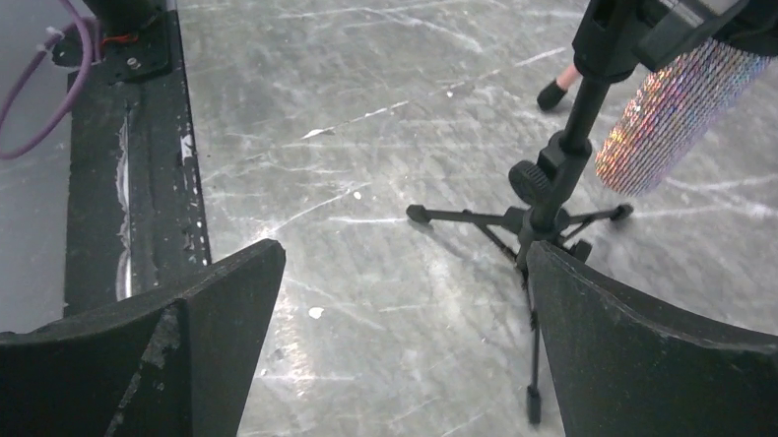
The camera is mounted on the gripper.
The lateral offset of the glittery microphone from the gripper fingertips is 124 mm right.
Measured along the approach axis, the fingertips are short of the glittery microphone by 75 mm.
